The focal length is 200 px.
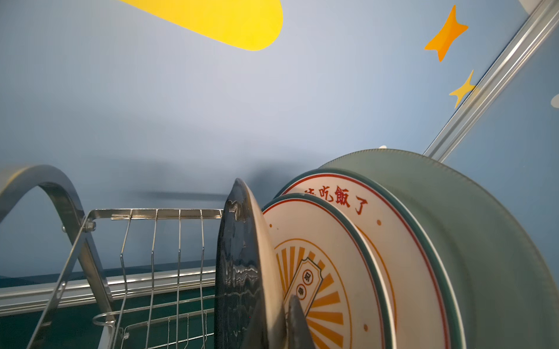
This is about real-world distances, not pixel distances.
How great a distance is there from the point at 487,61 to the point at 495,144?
15.2 cm

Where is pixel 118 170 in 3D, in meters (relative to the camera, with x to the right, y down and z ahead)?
(-0.223, -0.005, 0.270)

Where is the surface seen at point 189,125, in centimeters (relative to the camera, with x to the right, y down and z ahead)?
(-12.3, -6.1, 27.3)

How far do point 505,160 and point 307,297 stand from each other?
0.512m

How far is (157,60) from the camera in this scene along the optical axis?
22.6cm

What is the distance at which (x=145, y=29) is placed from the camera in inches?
8.26

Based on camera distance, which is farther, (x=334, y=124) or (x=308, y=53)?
(x=334, y=124)

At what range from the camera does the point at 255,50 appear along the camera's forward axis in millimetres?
254

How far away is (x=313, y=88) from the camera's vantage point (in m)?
0.308

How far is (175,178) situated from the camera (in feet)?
1.010

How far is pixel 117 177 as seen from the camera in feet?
0.902

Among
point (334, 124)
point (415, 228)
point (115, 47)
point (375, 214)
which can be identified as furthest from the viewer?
point (334, 124)

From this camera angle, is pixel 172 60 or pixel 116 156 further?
pixel 116 156

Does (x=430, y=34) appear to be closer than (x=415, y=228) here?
No

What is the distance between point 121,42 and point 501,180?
652mm

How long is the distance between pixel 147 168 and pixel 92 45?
13.6 cm

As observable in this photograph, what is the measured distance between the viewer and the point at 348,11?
0.269m

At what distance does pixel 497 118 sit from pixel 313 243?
52.0 cm

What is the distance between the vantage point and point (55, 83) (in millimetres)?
206

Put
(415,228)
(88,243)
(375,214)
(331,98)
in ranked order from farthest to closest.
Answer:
(331,98) → (88,243) → (375,214) → (415,228)

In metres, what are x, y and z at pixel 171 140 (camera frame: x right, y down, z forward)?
(-0.150, -0.043, 0.275)

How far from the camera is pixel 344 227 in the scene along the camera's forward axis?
14.5 centimetres
